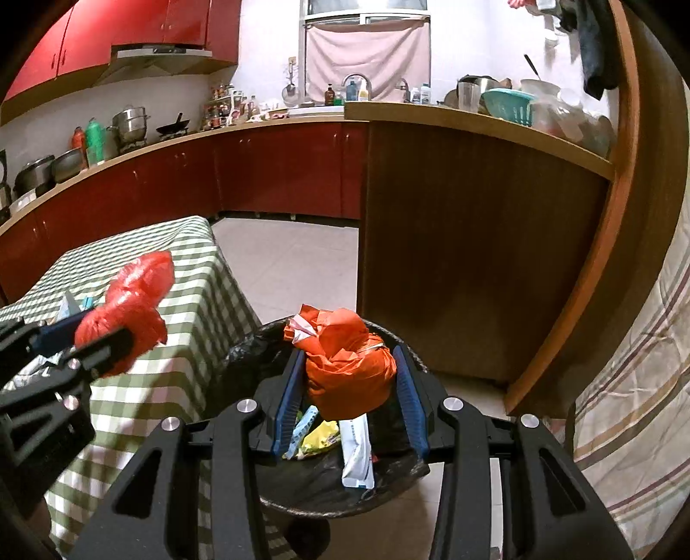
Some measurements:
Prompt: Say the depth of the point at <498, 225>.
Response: 47.3 centimetres

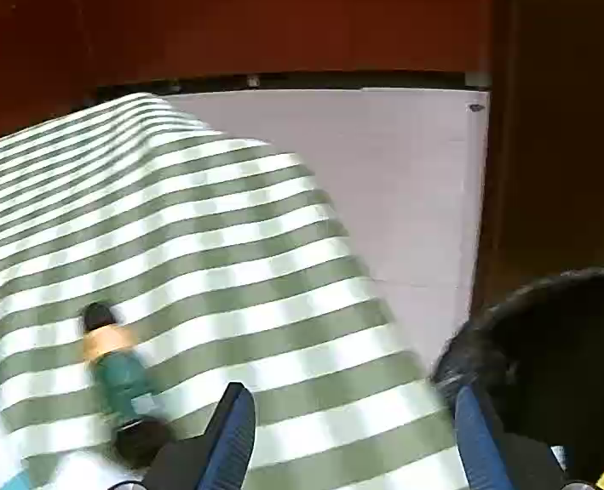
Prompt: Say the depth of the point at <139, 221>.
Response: 26.8 centimetres

